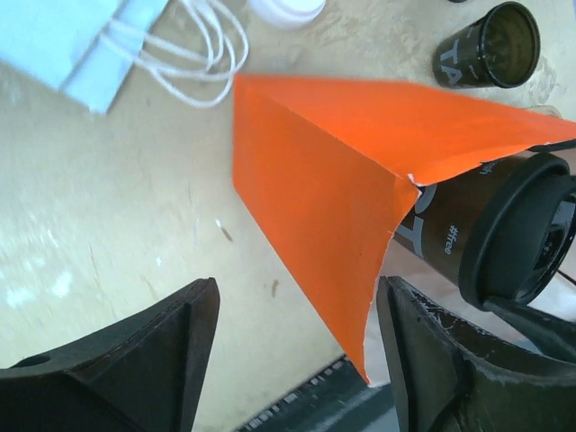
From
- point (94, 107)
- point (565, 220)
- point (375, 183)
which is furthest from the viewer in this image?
point (94, 107)

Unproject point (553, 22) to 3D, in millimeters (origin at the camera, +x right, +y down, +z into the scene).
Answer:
(400, -292, 548)

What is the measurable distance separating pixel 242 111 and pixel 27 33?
18.3 cm

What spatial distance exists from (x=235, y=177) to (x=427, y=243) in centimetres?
23.7

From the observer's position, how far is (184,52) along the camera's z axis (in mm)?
388

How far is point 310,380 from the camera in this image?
489mm

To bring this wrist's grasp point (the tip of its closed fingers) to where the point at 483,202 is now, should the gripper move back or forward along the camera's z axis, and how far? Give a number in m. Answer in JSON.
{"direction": "forward", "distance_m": 0.027}

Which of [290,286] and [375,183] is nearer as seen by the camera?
[375,183]

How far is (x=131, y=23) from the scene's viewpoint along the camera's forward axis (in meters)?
0.363

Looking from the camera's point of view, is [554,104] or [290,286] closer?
[290,286]

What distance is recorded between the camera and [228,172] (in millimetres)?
421

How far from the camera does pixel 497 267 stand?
17.4cm

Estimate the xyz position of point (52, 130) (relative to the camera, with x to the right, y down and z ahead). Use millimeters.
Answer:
(-211, -77, 364)

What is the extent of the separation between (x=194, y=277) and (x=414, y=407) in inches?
13.45

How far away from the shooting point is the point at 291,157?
0.252 metres

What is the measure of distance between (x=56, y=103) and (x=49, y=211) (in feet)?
0.321

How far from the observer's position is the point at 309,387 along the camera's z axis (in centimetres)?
48.8

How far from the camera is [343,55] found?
1.460 ft

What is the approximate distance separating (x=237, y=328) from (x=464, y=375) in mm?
400

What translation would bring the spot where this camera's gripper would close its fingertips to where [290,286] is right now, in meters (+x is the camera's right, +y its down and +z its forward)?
(-0.001, 0.058, 0.315)

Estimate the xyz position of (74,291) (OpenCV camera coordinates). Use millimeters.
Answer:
(-205, 73, 388)

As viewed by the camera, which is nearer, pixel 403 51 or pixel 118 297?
pixel 118 297

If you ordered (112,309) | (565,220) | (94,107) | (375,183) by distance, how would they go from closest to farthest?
(375,183)
(565,220)
(94,107)
(112,309)

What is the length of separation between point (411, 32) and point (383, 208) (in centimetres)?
40.3

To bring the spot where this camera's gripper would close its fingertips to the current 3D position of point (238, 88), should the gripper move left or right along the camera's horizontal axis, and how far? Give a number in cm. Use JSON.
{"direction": "left", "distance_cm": 5.0}

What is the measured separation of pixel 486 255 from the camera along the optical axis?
0.176 meters

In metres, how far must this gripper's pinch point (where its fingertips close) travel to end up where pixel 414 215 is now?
0.098
